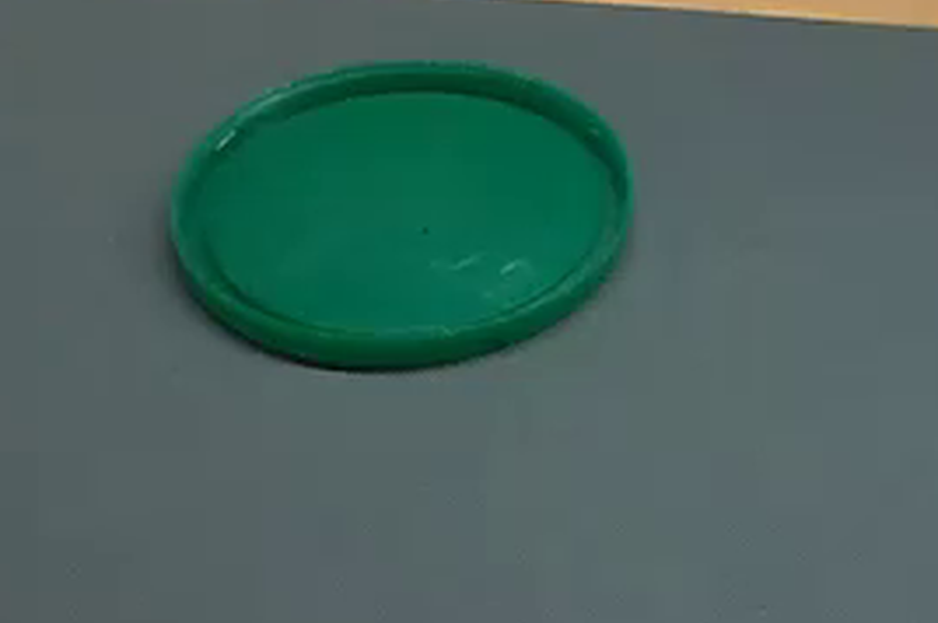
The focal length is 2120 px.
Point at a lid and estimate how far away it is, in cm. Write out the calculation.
Position in the image: (400, 211)
Edges: (169, 215), (631, 215)
Size in pixels = 631 − 169 = 462 px
Physical size ≈ 8.7 cm
Depth = focal length × physical size / size in pixels = 2120 × 8.7 / 462 = 39.9 cm
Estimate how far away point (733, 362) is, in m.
0.387
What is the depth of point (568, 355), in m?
0.388
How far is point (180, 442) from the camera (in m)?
0.368
